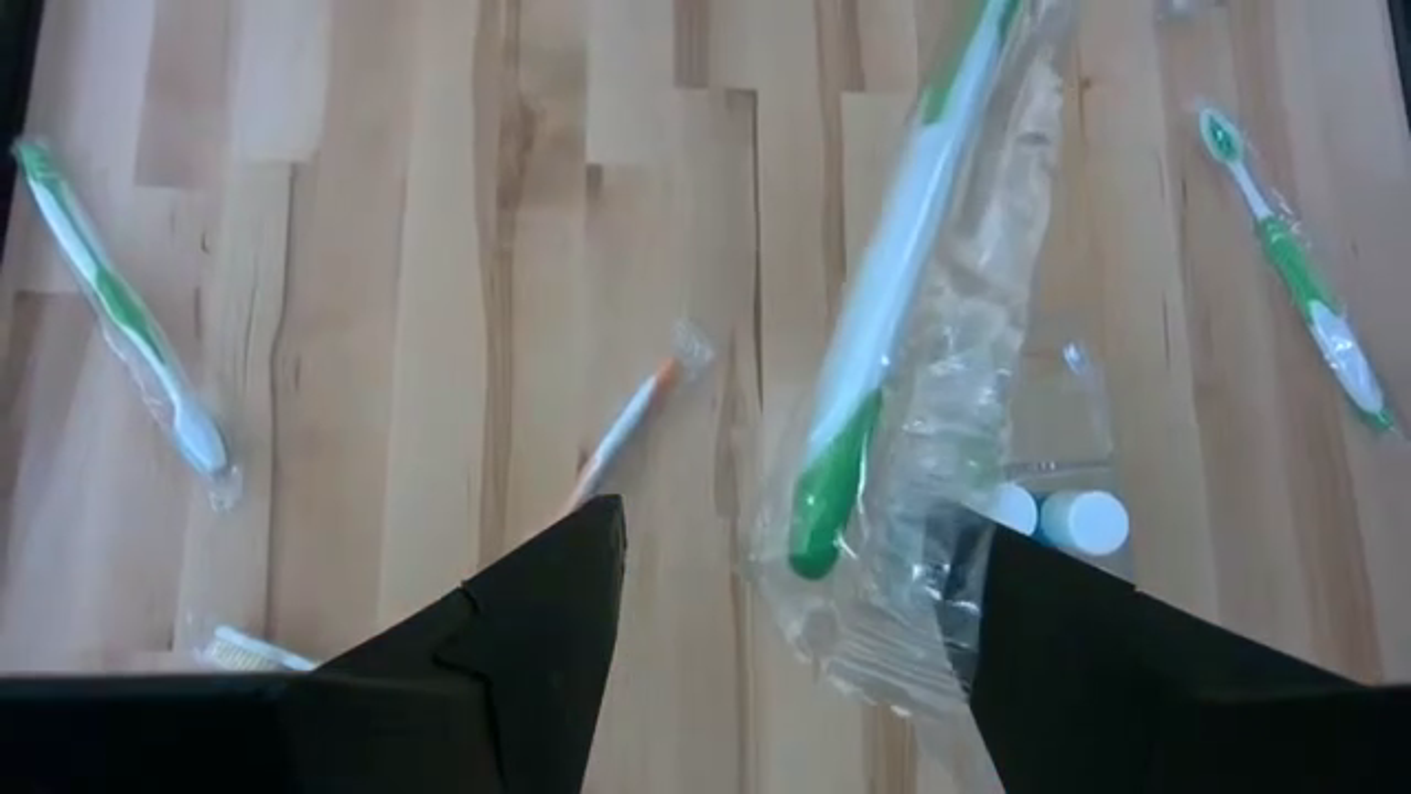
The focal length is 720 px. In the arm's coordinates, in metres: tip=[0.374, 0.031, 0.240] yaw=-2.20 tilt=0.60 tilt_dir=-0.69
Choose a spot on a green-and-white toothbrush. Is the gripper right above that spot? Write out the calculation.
Green-and-white toothbrush: pixel (115, 298)
Spot straight below the gripper: (715, 570)
Gap right in the image ≈ -0.274 m
Gap up in the image ≈ 0.118 m
Image right, in the arm's axes = (cos(yaw), sin(yaw)) = (cos(-2.20), sin(-2.20)) = (-0.589, -0.808)
Image up, in the arm's axes = (-sin(yaw), cos(yaw)) = (0.808, -0.589)
Move = gap right * image right + gap up * image up = -0.274 * (-0.589, -0.808) + 0.118 * (0.808, -0.589) = (0.257, 0.152) m
Target = tip + move = (0.374, 0.031) + (0.257, 0.152) = (0.631, 0.183) m
Length of the move = sqrt(0.257^2 + 0.152^2) = 0.299 m
Lined up (within 0.02 m)? 0.299 >= 0.02, so no
